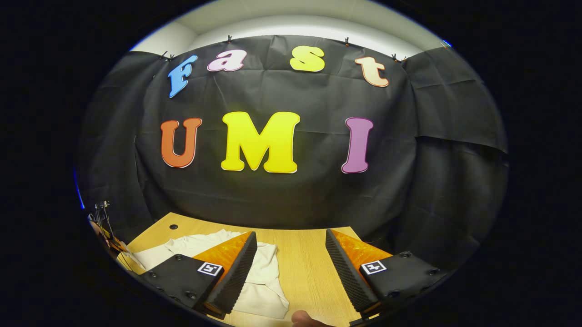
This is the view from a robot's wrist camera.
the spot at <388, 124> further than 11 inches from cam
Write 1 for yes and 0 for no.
1
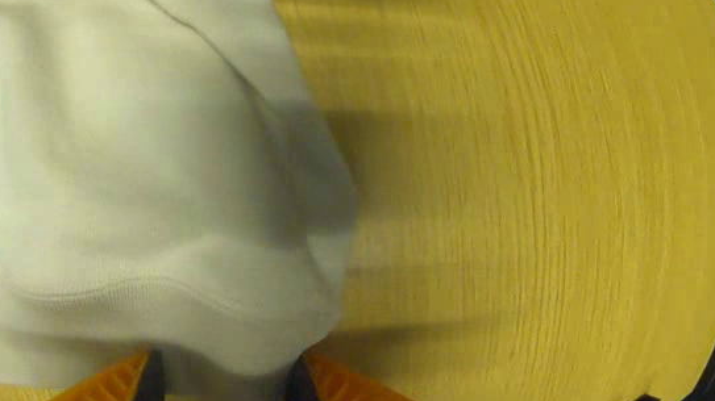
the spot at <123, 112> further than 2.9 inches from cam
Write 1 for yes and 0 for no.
1
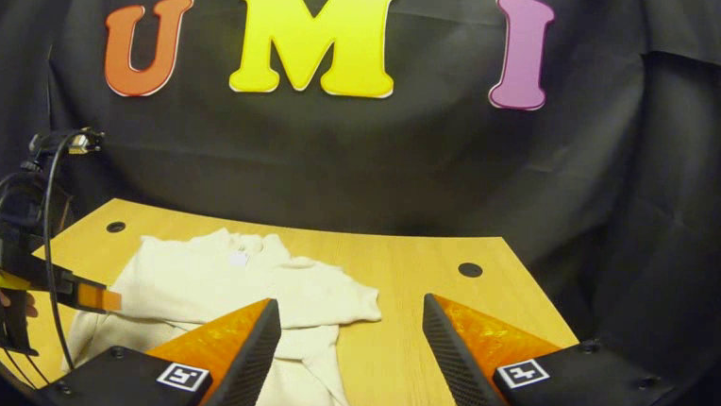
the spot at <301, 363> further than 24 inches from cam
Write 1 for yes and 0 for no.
0
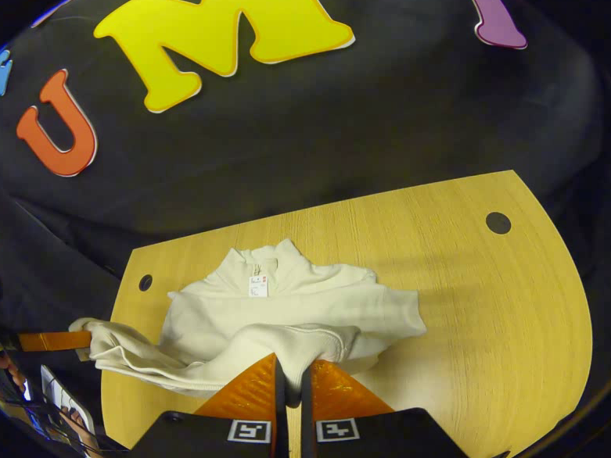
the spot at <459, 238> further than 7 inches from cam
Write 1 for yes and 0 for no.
1
